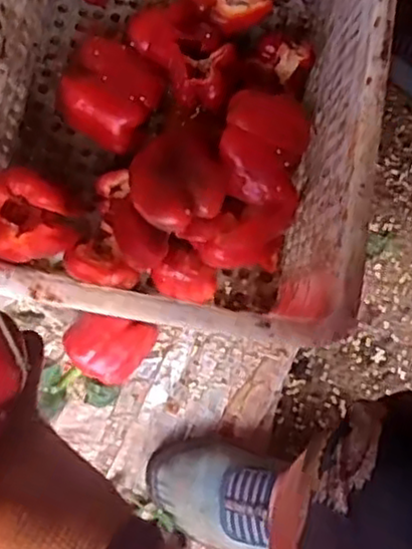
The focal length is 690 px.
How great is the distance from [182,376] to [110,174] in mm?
230

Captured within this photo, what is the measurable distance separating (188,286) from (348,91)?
0.282m

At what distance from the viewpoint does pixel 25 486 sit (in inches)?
12.72

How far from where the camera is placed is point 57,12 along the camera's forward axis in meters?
0.770

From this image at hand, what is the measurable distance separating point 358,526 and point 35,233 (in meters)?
0.441

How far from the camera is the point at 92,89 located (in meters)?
0.694

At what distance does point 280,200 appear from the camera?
68.1 cm

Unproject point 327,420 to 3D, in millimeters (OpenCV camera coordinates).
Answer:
(126, 146, 779)

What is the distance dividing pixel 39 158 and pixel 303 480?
534 mm

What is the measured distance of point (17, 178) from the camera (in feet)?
2.239

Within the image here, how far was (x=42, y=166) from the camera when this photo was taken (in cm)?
76.9

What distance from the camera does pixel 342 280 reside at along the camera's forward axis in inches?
19.44

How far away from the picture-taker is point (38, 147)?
770 millimetres

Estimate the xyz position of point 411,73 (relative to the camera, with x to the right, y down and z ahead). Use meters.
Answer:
(0.224, -0.219, 0.736)

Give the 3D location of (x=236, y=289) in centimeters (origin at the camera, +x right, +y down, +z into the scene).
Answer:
(3.2, 1.2, 76.9)

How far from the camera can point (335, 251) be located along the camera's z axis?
1.718 ft

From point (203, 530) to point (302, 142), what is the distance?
0.391m
